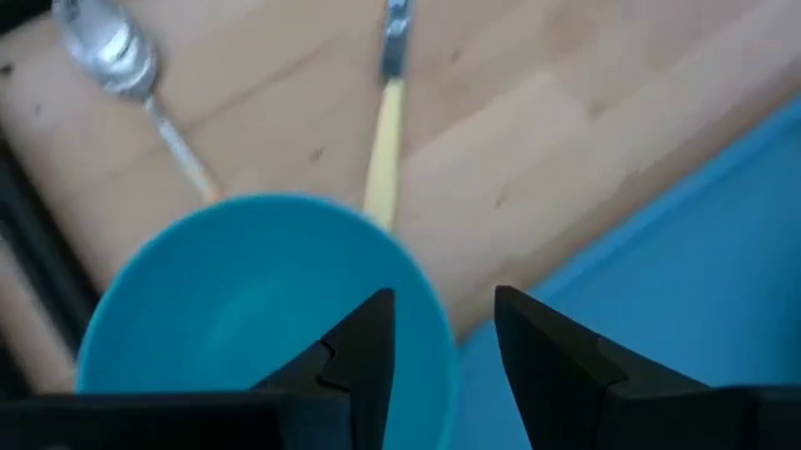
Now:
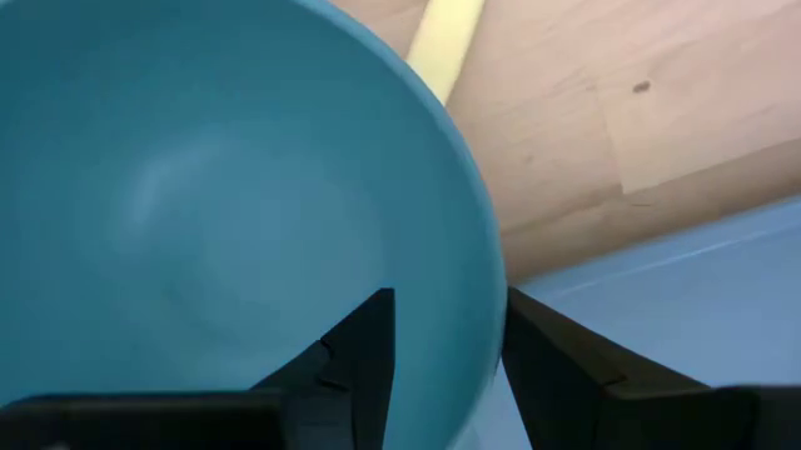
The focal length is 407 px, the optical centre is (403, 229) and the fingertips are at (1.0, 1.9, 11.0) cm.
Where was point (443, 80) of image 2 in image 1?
[387, 215]
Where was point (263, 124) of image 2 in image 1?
[274, 274]
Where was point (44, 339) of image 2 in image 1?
out of view
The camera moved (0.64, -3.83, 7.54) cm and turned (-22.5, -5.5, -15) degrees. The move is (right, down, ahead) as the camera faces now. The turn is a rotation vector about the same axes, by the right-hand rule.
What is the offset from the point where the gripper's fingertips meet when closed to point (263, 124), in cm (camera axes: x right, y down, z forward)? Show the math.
In image 1: (274, 274)
Lens distortion: small
Without the rotation = (274, 274) rotated by (22.5, 5.5, 15) degrees = (325, 82)
Disparity in x = 325 - 263 = 62 px
Pixels from centre = 325 - 403 = -78 px
Depth = (focal length * move right - pixels from centre * move ahead) / disparity = (407 * 0.64 - (-78) * 7.54) / 62 = (260.48 - (-588.12)) / 62 = 848.6 / 62 = 13.7 cm
Right of the camera = (x - centre x) * depth / focal length = (263 - 403) * 13.7 / 407 = -4.7 cm
Down from the camera = (y - centre y) * depth / focal length = (124 - 229) * 13.7 / 407 = -3.5 cm
From the fingertips = (right, down, depth) - fingertips = (-4.7, -3.5, 13.7) - (1.0, 1.9, 11.0) = (-5.7, -5.4, 2.7) cm
If I closed now, would that point be between the fingertips? no
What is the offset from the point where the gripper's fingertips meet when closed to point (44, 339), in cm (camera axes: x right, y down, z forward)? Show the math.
In image 1: out of view, so can't triangulate
Depth: about 13.9 cm
Right of the camera: about -12.5 cm
Down from the camera: about 3.8 cm
From the fingertips = (right, down, depth) - fingertips = (-12.5, 3.8, 13.9) - (1.0, 1.9, 11.0) = (-13.5, 1.9, 2.9) cm
If I closed now, would that point be between the fingertips? no
